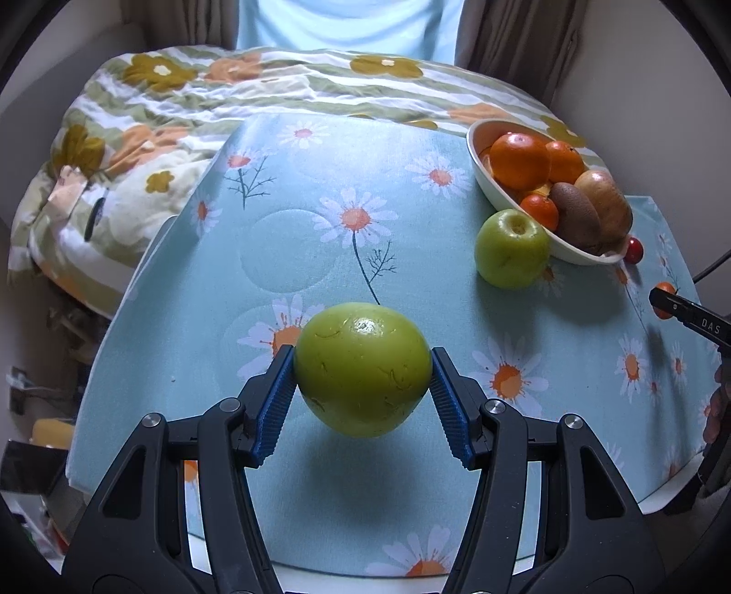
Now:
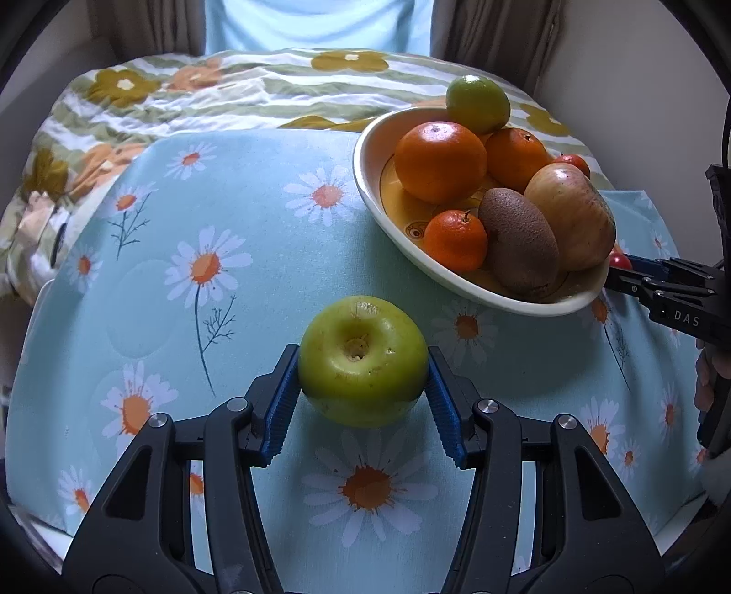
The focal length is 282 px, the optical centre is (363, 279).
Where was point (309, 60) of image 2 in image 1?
[347, 62]
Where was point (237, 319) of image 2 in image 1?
[397, 257]
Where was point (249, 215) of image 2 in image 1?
[383, 183]
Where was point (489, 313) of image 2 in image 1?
[558, 266]
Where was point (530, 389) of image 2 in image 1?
[588, 318]
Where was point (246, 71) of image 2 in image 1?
[288, 67]
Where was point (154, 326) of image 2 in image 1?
[310, 263]
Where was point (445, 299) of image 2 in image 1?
hidden
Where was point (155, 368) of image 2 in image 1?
[316, 299]
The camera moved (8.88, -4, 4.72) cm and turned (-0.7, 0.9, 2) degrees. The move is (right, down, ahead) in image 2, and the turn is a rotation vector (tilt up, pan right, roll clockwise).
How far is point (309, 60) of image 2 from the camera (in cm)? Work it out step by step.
In image 1: (347, 62)
Lens distortion: too large to triangulate
Depth by eye ≈ 73.5 cm
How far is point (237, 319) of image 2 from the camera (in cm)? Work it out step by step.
In image 1: (397, 257)
Lens distortion: too large to triangulate
Depth by eye ≈ 14.3 cm
